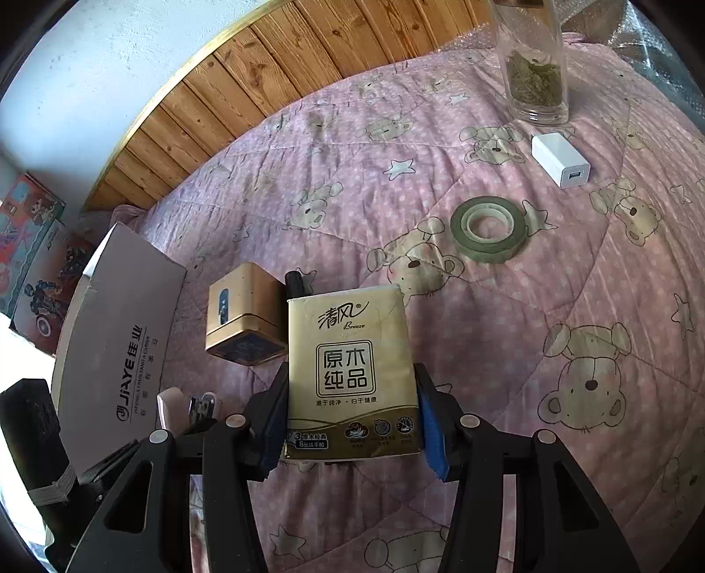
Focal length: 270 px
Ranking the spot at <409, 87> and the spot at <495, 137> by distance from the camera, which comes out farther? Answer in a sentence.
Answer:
That's the spot at <409, 87>.
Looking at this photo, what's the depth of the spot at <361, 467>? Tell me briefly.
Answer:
Depth: 12.6 cm.
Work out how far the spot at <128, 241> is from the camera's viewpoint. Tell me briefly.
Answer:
22.9 cm, roughly.
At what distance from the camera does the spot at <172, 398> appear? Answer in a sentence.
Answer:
The depth is 15.5 cm.
